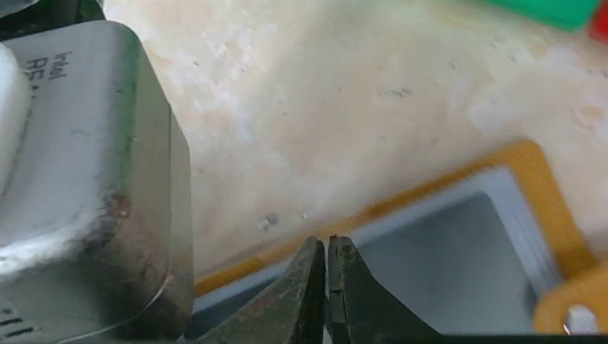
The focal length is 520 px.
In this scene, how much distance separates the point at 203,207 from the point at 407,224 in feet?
0.250

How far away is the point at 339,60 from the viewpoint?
18.0 cm

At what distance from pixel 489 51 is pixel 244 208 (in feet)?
0.331

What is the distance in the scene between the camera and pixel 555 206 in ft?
0.519

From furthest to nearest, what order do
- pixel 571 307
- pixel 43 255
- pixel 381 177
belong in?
1. pixel 381 177
2. pixel 571 307
3. pixel 43 255

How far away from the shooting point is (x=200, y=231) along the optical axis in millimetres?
197

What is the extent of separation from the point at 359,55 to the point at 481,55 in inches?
1.59

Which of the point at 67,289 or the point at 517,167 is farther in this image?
the point at 517,167

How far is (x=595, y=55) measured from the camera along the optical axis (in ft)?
0.512

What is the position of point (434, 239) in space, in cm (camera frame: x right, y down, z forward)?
(4.3, 2.2, 16.8)

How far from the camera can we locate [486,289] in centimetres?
16.3

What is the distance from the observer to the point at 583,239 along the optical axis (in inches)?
6.21

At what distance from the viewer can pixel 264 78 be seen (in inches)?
7.41

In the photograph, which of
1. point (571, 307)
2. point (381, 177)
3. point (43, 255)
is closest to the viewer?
point (43, 255)

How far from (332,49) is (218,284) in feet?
0.310

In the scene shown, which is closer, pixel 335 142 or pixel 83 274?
pixel 83 274

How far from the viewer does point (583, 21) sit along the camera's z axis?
0.421 ft

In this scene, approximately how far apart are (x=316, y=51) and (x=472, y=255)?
8.7cm

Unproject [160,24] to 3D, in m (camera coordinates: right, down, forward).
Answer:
(-0.054, -0.055, 0.200)

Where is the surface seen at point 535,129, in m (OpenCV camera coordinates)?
(0.074, -0.014, 0.162)

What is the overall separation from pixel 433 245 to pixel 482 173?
0.028m

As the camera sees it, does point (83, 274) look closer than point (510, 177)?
Yes

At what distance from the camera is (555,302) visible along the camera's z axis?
6.02 inches
